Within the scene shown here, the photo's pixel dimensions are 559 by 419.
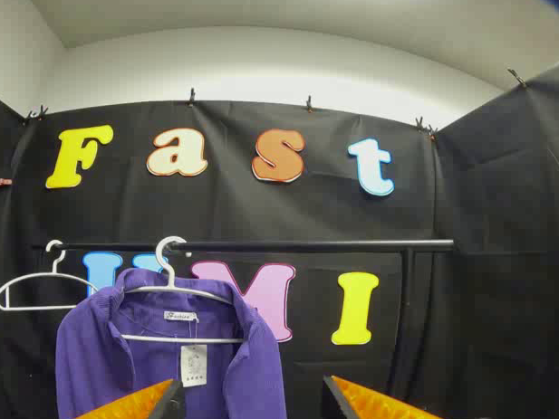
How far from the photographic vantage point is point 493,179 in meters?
0.92

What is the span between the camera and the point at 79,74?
1261 millimetres

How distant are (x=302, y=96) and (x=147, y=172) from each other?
2.558ft

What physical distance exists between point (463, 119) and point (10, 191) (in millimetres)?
1994

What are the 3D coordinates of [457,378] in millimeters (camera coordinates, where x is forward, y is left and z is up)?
(791, -732, -700)

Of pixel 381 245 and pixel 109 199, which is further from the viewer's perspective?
pixel 109 199

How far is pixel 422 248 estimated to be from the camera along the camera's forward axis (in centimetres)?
34.8

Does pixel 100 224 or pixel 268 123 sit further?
pixel 268 123

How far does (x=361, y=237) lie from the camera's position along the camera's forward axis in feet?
3.45

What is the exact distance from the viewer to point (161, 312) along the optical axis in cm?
42.6

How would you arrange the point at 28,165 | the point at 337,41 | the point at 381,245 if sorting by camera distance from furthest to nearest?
the point at 337,41
the point at 28,165
the point at 381,245

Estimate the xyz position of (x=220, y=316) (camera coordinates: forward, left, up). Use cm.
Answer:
(46.1, 10.0, -20.7)

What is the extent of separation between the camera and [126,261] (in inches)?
34.84

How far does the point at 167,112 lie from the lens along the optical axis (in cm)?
107.9

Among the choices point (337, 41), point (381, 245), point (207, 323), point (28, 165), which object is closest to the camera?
point (381, 245)

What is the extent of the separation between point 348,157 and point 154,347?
1.01 metres

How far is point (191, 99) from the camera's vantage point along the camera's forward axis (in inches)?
44.02

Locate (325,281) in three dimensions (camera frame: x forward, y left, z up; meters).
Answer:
(0.974, -0.165, -0.281)

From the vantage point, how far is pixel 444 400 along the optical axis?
0.79 m

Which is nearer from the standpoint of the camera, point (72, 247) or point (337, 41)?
point (72, 247)

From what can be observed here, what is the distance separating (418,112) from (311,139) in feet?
2.35

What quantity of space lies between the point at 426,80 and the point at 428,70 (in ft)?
0.61

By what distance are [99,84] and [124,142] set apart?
0.71 metres
